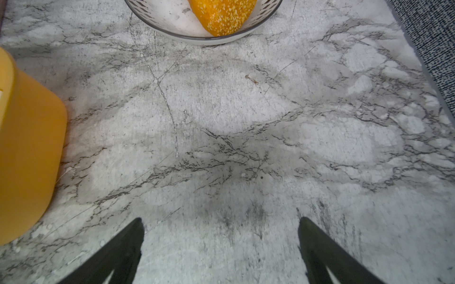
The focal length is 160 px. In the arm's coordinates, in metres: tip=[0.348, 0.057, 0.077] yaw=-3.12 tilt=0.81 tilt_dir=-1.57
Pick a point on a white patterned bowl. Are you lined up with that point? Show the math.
White patterned bowl: at (169, 17)
Where the gripper would land if lowered straight down: (220, 217)
Gap right in the image ≈ -0.074 m
Gap up in the image ≈ 0.235 m
Image right, in the arm's axes = (cos(yaw), sin(yaw)) = (cos(-3.12), sin(-3.12)) = (-1.000, -0.022)
Image up, in the arm's axes = (-sin(yaw), cos(yaw)) = (0.022, -1.000)
Move = gap right × image right + gap up × image up = -0.074 × (-1.000, -0.022) + 0.235 × (0.022, -1.000) = (0.079, -0.233) m
Goal = tip + move = (0.348, 0.057) + (0.079, -0.233) = (0.427, -0.176) m
Distance to move = √(0.079² + (-0.233)²) = 0.246 m
Lined up (within 0.02 m)? 0.246 ≥ 0.02, so no
